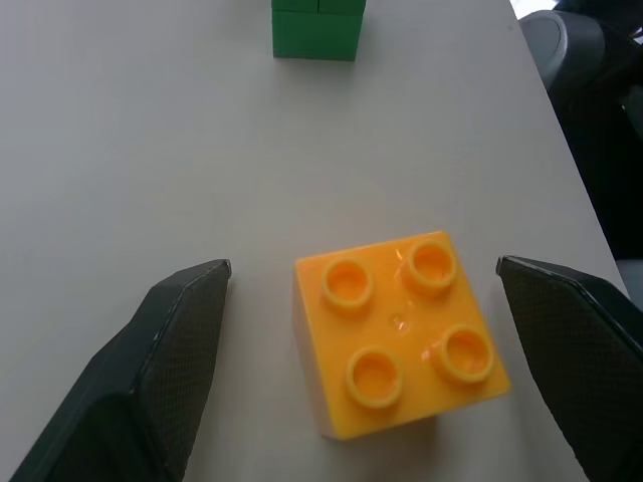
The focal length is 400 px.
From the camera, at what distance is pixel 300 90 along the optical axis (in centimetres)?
13.6

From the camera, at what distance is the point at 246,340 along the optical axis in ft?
0.315

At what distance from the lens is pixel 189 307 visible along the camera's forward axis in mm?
73

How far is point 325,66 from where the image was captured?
0.466ft

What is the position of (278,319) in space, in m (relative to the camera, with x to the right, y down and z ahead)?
(-0.011, 0.019, 0.099)

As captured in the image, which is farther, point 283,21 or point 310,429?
point 283,21

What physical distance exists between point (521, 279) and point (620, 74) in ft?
0.958

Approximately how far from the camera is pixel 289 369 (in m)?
0.094

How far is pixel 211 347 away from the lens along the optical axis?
0.271 ft

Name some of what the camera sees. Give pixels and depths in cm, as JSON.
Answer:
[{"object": "yellow-orange cube", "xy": [397, 346], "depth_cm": 7.5}]

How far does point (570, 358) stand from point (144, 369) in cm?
7.3

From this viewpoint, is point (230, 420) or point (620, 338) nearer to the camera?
point (620, 338)

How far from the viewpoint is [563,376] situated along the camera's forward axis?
0.243ft

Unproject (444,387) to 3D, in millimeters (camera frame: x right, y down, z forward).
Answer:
(22, 26, 72)

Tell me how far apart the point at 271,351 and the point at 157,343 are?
3.8cm

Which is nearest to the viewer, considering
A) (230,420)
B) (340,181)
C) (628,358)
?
(628,358)

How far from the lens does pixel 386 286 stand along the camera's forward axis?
8.0 cm

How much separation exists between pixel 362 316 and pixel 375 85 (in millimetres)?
96
